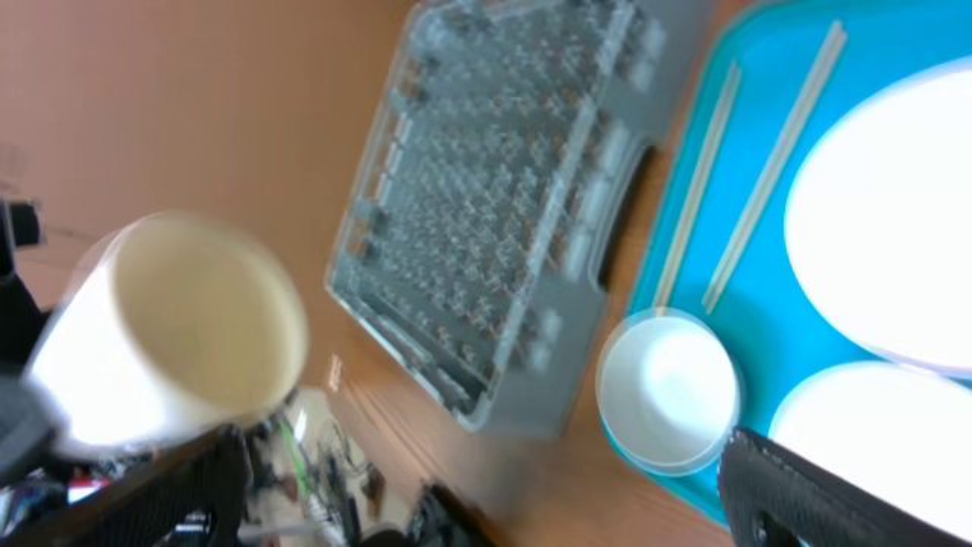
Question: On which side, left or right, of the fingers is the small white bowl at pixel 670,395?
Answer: Right

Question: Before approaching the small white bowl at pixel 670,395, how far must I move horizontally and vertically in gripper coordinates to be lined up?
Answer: Right by 6.2 in and down by 7.8 in

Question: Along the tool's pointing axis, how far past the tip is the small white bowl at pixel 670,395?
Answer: 10.4 in

